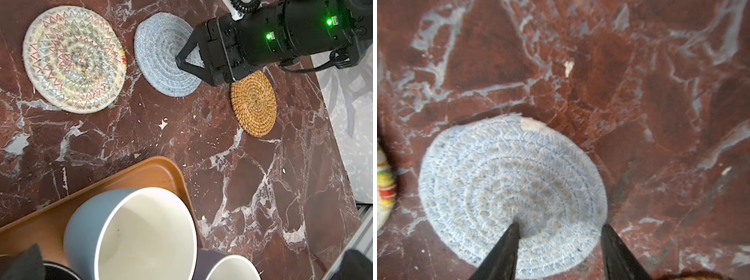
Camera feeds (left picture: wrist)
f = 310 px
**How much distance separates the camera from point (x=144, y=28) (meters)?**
approximately 0.363 m

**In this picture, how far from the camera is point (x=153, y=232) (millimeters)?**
approximately 284 mm

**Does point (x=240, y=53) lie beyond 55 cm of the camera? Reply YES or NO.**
NO

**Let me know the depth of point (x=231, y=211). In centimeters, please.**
approximately 43.2 cm

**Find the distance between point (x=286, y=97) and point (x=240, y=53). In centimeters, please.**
approximately 26.1 cm

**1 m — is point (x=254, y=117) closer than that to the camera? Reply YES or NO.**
YES

